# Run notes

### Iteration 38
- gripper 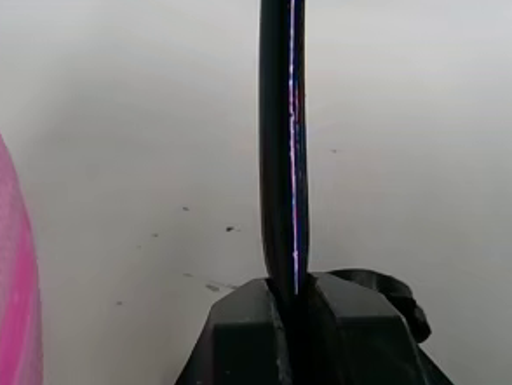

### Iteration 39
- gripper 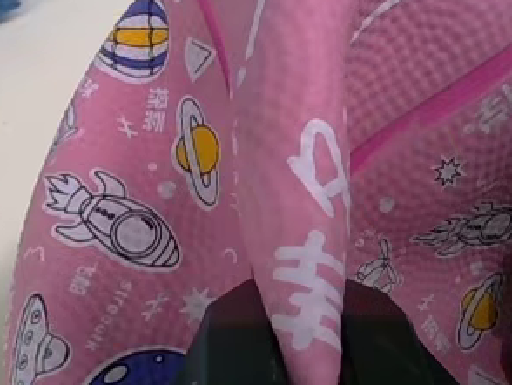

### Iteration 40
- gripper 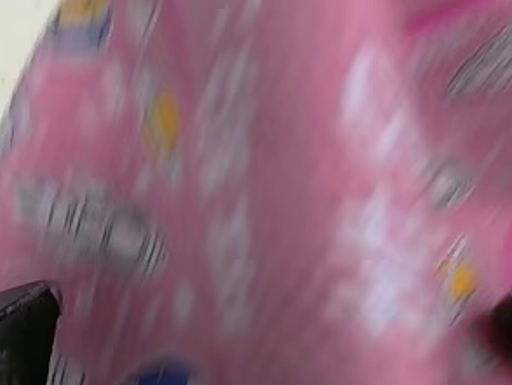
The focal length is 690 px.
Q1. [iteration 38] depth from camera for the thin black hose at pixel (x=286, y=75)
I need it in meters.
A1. ~0.10 m

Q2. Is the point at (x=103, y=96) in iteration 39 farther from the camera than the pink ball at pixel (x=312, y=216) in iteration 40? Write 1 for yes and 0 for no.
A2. 1

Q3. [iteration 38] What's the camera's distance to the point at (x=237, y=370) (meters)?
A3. ~0.07 m

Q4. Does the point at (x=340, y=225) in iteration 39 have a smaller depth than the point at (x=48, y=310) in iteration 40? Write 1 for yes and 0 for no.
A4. 1

